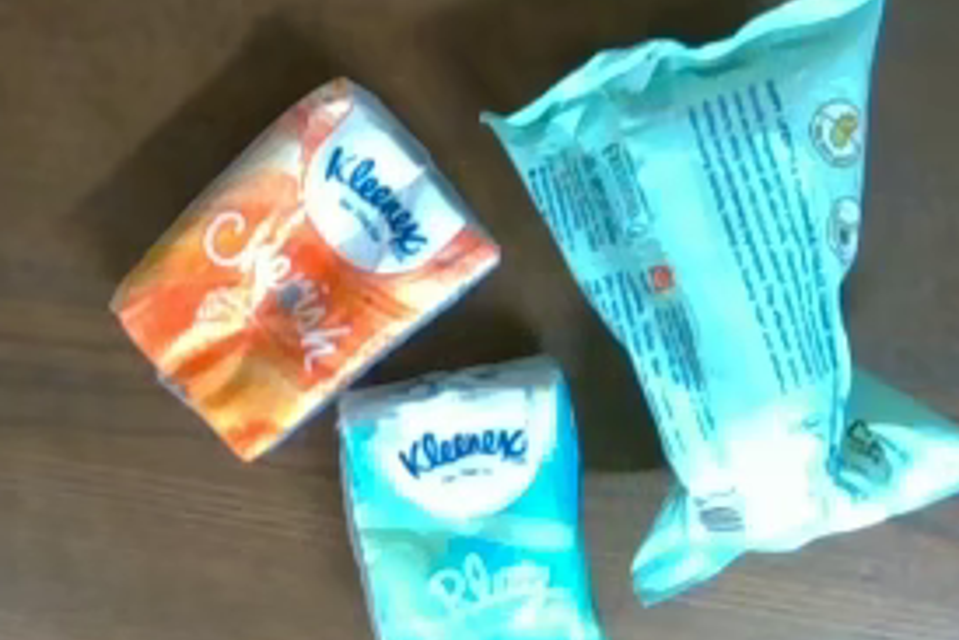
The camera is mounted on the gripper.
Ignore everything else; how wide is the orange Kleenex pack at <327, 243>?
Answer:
5.3 cm or so.
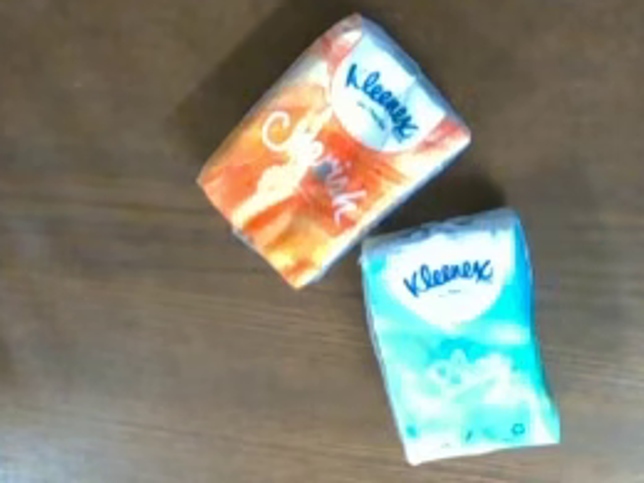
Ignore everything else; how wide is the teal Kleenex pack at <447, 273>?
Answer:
5.0 cm or so.
